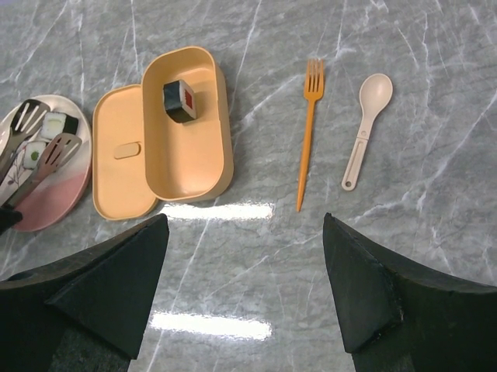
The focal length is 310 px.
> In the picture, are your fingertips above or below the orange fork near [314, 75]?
Below
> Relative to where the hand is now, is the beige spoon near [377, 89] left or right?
Right
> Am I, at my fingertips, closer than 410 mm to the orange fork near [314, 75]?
Yes
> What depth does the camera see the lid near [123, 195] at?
407 mm
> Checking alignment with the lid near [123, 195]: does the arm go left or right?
Left
